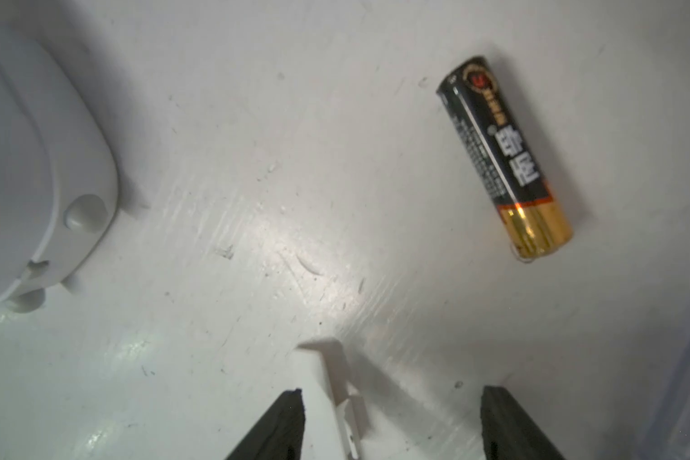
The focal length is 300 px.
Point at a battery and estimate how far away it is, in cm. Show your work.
Position in the image: (505, 158)
Opposite edges: (456, 67), (550, 254)
Size in the image = √((550 − 456)² + (254 − 67)²) = 209 px
Real size ≈ 5.0 cm
Distance = focal length × real size ÷ size in the image = 300 × 5.0 ÷ 209 = 7.2 cm
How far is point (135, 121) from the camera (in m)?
0.12
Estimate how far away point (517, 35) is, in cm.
7.9
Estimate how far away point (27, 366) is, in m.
0.15
